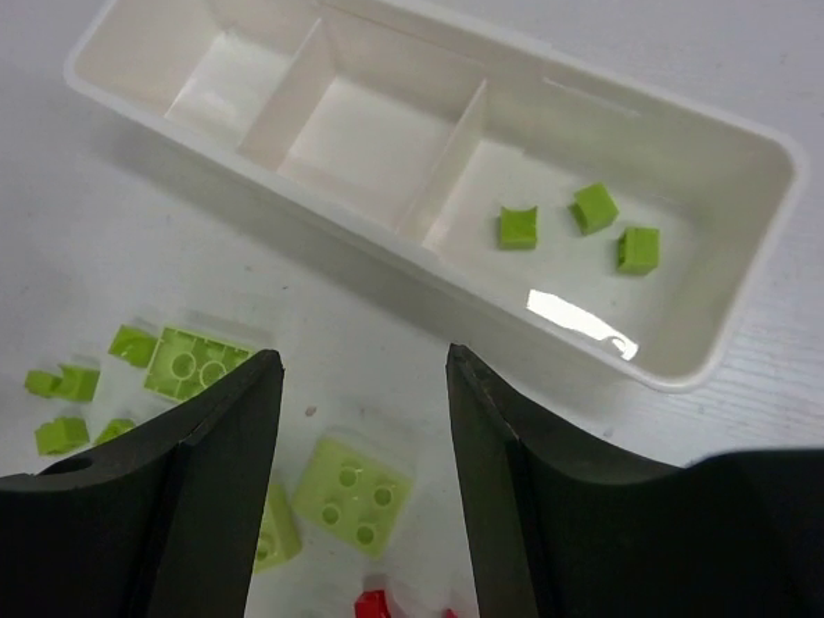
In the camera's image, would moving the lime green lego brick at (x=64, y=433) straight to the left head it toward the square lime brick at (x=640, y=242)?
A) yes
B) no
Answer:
B
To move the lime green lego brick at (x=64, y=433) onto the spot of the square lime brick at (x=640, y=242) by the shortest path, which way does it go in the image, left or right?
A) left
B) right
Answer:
B
